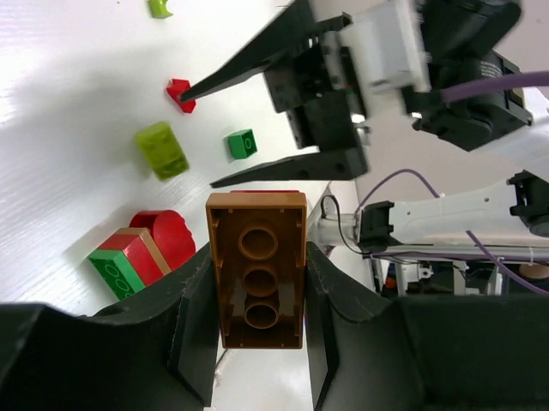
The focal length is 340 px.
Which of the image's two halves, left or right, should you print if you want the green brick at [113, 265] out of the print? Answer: right
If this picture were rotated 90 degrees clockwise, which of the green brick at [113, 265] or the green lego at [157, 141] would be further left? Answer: the green brick
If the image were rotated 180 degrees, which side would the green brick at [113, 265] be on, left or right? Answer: right
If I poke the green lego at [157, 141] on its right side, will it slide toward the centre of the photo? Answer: no
